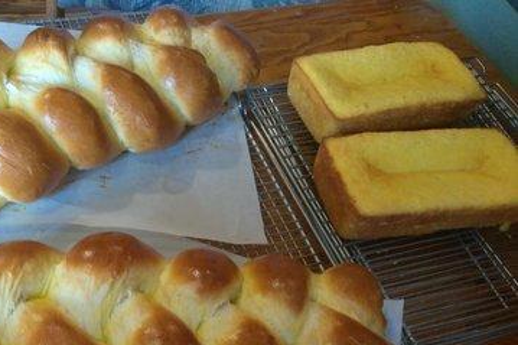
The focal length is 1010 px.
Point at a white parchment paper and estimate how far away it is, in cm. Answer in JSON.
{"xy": [126, 182], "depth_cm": 84.0}
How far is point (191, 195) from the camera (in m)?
0.835
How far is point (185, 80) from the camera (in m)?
0.847
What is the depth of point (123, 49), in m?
0.852
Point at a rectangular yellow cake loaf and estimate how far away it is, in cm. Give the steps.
Position in the image: (381, 88)
Edges: (289, 93), (478, 84)
Apparent size = √((478 - 289)² + (93 - 84)²) = 189 px
Physical size ≈ 16.7 cm
Distance = focal length × physical size / apparent size = 1010 × 16.7 / 189 = 89.2 cm
